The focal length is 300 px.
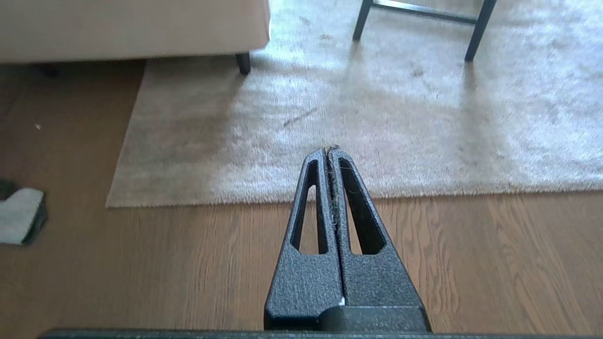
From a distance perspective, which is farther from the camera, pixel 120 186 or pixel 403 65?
pixel 403 65

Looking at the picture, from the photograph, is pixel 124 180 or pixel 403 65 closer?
pixel 124 180

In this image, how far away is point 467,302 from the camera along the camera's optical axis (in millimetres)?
644

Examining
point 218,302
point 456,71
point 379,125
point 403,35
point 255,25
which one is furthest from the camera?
point 403,35

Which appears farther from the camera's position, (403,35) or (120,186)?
(403,35)

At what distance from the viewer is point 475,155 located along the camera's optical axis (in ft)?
2.631

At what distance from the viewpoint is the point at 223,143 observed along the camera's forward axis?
0.846 m

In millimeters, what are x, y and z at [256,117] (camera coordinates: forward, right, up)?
(883, -134, 160)

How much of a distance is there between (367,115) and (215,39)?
460 mm

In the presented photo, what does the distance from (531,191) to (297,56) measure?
768mm

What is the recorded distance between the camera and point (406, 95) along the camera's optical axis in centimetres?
90.1

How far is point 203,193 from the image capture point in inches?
30.67

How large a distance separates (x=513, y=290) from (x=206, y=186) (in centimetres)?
75.5

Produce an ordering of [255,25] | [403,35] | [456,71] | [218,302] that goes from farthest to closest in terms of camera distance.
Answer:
1. [403,35]
2. [456,71]
3. [255,25]
4. [218,302]

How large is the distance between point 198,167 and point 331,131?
380 millimetres

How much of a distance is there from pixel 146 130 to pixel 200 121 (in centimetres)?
15.8

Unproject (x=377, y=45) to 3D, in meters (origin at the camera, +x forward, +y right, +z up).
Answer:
(1.001, 0.251, 0.422)

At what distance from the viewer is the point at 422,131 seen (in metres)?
0.842

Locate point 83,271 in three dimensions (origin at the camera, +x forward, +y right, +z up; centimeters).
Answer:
(70.6, -51.1, -23.2)

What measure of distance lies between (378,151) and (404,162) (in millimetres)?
75

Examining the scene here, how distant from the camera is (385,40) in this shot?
101.1 centimetres

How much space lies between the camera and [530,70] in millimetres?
931

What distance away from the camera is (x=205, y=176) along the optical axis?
80.0cm
